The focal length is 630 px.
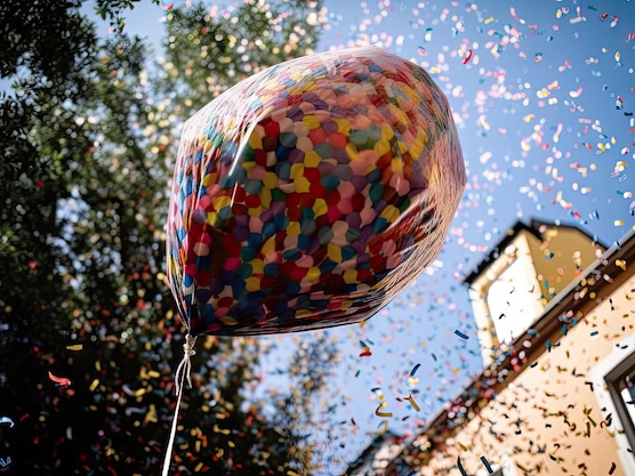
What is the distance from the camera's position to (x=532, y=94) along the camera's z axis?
5.75m

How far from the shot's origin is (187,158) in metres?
1.61

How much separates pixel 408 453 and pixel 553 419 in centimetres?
217

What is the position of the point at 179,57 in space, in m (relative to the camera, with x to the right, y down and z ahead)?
(-1.59, -2.09, 7.27)

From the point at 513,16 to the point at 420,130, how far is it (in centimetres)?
473

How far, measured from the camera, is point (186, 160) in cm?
161

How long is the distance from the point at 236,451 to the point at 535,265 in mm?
3742

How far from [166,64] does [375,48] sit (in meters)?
6.01

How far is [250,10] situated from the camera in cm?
742

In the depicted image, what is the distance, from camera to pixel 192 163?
156 cm

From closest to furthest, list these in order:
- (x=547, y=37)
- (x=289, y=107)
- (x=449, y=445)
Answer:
(x=289, y=107) → (x=547, y=37) → (x=449, y=445)

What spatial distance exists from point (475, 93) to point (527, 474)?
3.54m

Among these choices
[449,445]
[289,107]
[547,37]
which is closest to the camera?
[289,107]

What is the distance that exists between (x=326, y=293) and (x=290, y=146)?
39 cm

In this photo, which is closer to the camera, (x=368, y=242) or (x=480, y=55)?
(x=368, y=242)

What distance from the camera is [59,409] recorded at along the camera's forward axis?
6.00 meters

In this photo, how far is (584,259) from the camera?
685 cm

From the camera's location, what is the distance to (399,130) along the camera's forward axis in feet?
4.66

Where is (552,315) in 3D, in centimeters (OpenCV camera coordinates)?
(229, 76, 608)

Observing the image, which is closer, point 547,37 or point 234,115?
point 234,115

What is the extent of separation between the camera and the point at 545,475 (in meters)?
5.47

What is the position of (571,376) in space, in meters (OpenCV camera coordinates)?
(2.29, 1.24, 5.61)

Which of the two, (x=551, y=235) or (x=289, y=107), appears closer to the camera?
(x=289, y=107)
